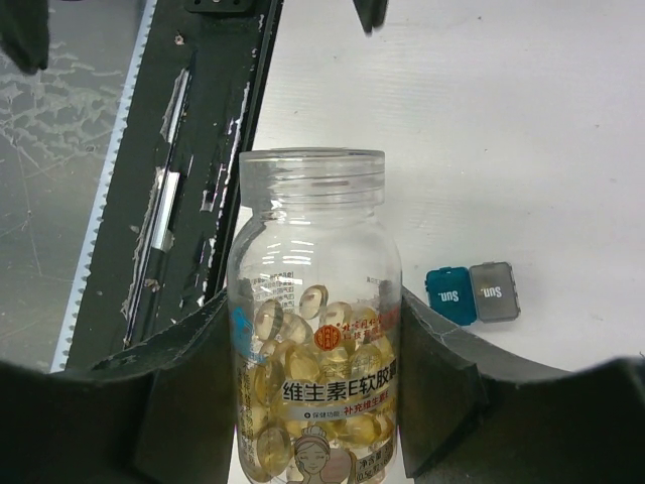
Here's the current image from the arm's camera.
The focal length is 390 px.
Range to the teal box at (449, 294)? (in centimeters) 26.7 cm
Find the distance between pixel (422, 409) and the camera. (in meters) 0.094 m
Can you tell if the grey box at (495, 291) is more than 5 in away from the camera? yes
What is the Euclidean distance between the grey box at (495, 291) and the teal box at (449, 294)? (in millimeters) 30 mm
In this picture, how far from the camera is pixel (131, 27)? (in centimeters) 38.5 cm
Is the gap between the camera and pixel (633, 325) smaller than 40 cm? yes
